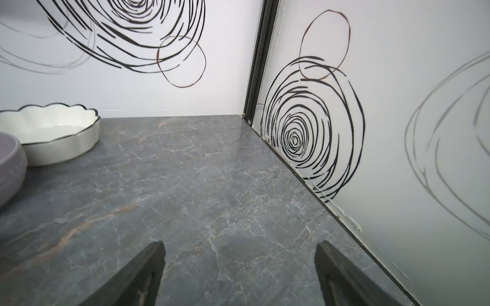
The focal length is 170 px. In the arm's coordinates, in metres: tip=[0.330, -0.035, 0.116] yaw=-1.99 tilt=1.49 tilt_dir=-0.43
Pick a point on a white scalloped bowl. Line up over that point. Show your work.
White scalloped bowl: at (50, 132)
Where the gripper would land: below the image
Error right in the image ≈ -0.339 m
Error up in the image ≈ 0.225 m
Image right, in the arm's axes = (cos(yaw), sin(yaw)) = (cos(-1.99), sin(-1.99)) = (-0.407, -0.913)
Image up, in the arm's axes = (-sin(yaw), cos(yaw)) = (0.913, -0.407)
Move = error right * image right + error up * image up = -0.339 * (-0.407, -0.913) + 0.225 * (0.913, -0.407) = (0.343, 0.218) m
Target = tip + move = (0.330, -0.035) + (0.343, 0.218) = (0.673, 0.183) m
Length of the move = sqrt(0.343^2 + 0.218^2) = 0.406 m
Already lined up (within 0.02 m)? 0.406 >= 0.02, so no
